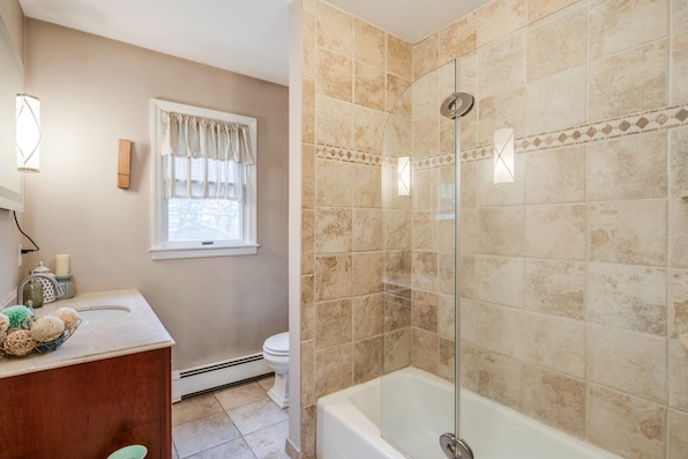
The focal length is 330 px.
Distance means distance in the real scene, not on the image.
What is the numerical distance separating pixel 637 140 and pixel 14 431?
234 cm

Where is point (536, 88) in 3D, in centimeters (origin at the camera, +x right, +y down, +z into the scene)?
(89, -65, 152)

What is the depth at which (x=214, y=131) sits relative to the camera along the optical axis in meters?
2.53

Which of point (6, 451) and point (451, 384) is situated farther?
point (451, 384)

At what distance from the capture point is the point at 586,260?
137cm

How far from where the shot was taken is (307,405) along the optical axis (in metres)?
1.74

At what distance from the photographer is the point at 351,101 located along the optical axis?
6.21 ft

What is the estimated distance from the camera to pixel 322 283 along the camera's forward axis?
5.85ft

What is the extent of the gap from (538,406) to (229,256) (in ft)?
7.35

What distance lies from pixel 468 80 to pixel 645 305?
49.8 inches

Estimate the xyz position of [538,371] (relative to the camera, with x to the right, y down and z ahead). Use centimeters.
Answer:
(92, 67, 153)

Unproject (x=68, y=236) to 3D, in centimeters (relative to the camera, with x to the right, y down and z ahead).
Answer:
(-173, 5, 206)

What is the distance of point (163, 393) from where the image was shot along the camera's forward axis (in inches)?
48.9

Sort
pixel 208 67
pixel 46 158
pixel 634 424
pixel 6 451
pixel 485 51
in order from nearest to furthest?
pixel 6 451
pixel 634 424
pixel 485 51
pixel 46 158
pixel 208 67

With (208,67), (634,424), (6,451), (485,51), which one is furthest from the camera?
(208,67)

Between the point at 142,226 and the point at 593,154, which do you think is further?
the point at 142,226

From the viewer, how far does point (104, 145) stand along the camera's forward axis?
7.07 feet

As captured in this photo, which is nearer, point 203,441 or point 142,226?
point 203,441

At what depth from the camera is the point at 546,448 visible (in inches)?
56.6

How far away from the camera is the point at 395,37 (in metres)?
2.11

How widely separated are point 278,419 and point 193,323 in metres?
0.95

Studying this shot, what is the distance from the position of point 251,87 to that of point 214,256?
1417 mm

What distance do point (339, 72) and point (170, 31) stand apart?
1.17 meters
